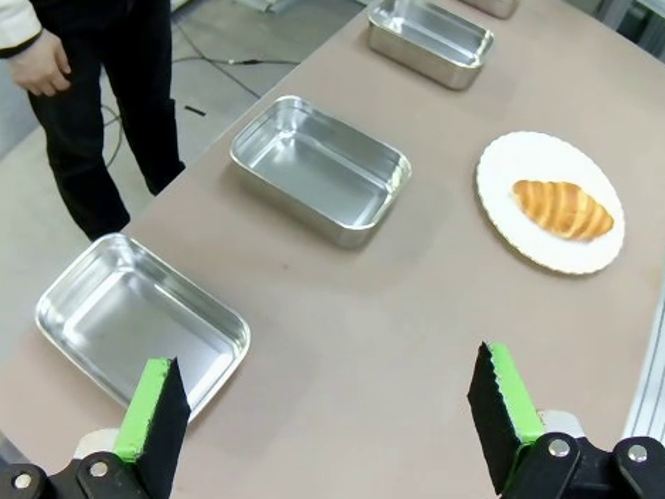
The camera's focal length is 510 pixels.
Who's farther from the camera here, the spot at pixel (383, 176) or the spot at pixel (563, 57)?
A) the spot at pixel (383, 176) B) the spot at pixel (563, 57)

B

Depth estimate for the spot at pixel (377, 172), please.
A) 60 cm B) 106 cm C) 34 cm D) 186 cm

A

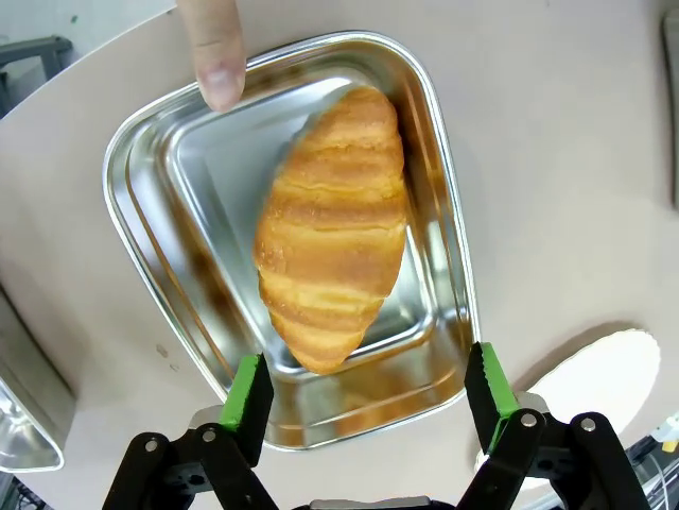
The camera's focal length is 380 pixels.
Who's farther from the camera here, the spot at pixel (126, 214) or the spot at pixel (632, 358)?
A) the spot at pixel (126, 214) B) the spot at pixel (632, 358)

B

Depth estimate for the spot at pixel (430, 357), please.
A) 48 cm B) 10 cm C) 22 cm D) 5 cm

C

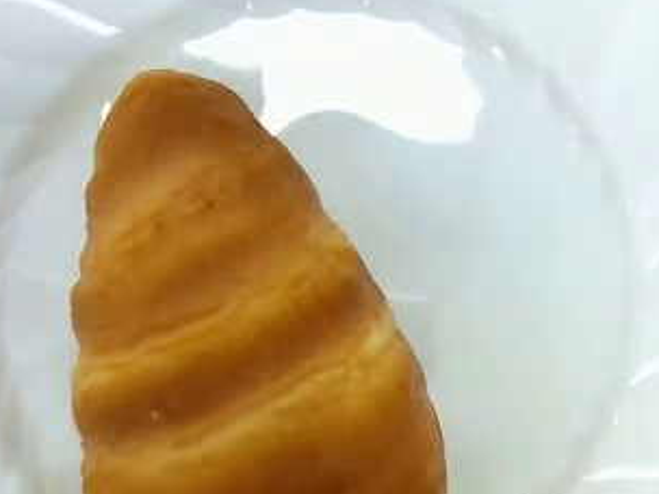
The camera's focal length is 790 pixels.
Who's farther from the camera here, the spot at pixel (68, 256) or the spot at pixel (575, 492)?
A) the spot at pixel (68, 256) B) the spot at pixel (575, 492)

B

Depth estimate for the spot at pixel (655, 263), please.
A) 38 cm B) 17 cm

B

